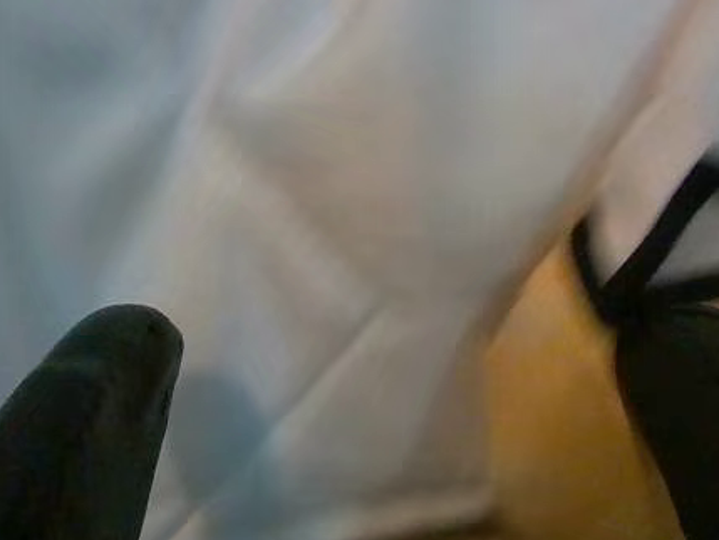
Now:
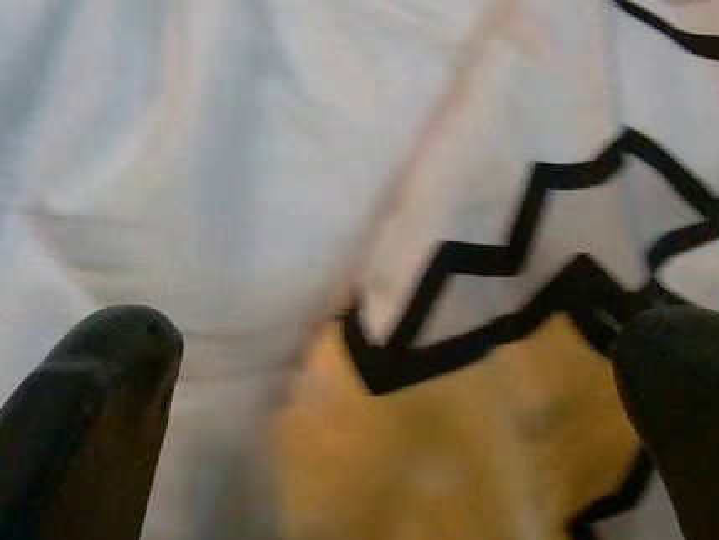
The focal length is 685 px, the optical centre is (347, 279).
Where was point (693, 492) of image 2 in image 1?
on the gripper
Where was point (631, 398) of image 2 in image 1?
on the gripper
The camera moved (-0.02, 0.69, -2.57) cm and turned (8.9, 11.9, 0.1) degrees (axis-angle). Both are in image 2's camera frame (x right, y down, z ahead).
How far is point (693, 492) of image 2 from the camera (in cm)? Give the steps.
Match in image 1: it moves with the camera, so can't triangulate
Estimated depth ~ 8.3 cm
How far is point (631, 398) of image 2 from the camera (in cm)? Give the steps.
Match in image 1: it moves with the camera, so can't triangulate
Estimated depth ~ 9.8 cm
